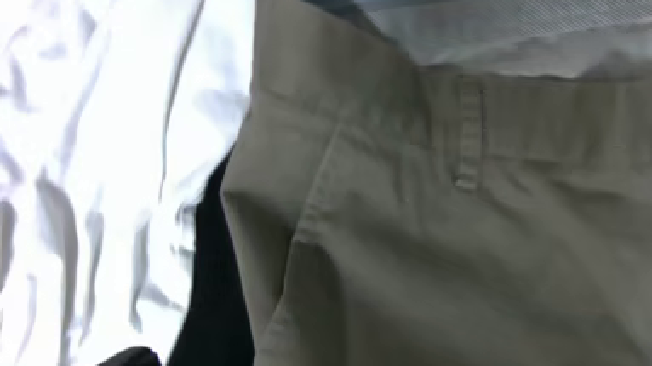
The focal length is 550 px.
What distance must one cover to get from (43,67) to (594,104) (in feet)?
0.79

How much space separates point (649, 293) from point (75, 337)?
26.3 cm

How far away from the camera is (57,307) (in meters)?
0.27

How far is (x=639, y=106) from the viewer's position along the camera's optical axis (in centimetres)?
23.1

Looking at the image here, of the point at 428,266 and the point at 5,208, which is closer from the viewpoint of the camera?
the point at 428,266

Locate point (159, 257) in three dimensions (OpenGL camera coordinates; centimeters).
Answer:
(-7.6, -3.5, -27.4)

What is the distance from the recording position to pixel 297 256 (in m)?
0.24

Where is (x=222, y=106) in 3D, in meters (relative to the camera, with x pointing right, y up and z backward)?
(-0.044, 0.033, -0.251)

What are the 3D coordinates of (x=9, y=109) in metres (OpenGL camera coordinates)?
(-0.133, 0.031, -0.258)

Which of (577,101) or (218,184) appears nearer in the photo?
(577,101)

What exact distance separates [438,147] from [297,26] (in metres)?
0.08

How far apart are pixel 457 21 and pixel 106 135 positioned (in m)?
0.16

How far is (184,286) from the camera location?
0.27 meters

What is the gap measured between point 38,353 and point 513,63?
0.25 m

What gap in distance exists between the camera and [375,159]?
239mm

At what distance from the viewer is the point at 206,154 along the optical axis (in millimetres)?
257

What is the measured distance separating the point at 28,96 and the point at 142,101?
48 mm

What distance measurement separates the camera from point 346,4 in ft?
0.78

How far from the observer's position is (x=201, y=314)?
0.27 metres

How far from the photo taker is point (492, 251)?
241mm

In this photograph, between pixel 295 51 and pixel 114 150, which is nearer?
pixel 295 51
